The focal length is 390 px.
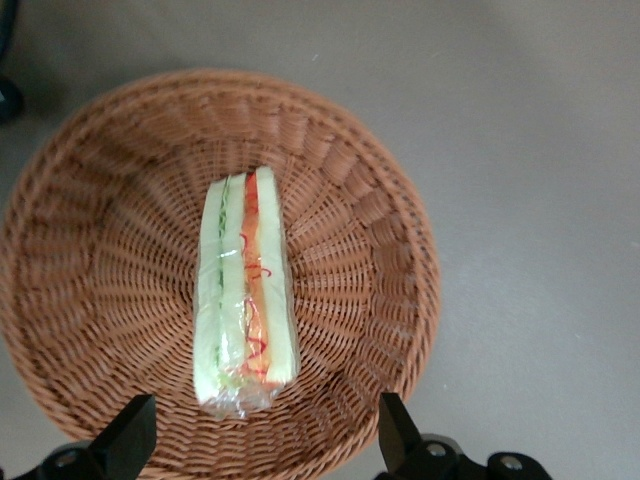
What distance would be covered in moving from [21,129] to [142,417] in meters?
0.27

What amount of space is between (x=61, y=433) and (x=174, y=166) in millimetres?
242

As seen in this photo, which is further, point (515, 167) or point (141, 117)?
point (515, 167)

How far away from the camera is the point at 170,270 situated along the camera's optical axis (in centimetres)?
28.8

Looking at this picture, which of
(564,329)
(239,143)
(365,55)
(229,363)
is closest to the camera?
(229,363)

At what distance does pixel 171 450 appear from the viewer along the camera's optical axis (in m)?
0.28

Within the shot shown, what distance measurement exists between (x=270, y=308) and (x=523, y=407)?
248 mm

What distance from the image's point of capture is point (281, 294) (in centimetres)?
24.5

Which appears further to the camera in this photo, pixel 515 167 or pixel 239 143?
pixel 515 167

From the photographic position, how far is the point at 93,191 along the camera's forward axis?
0.26 meters

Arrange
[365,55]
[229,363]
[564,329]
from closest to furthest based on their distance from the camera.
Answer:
[229,363]
[365,55]
[564,329]

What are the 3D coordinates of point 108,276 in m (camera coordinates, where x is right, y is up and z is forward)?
(-0.156, -0.023, 0.281)

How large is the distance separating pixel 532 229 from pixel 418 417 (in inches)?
7.28

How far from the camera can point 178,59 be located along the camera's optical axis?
0.29 m

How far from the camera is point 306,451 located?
0.28 m

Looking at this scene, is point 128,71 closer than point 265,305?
No

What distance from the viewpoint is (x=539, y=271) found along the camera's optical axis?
32.2 centimetres

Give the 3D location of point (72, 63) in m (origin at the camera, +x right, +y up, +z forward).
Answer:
(-0.186, 0.135, 0.286)

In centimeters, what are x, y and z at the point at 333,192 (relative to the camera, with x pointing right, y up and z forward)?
(0.8, 3.9, 28.9)

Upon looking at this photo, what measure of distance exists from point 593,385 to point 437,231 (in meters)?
0.20

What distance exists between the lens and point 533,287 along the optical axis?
1.060 feet

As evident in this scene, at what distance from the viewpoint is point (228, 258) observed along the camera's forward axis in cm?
24.4

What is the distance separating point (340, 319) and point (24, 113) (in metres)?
0.28
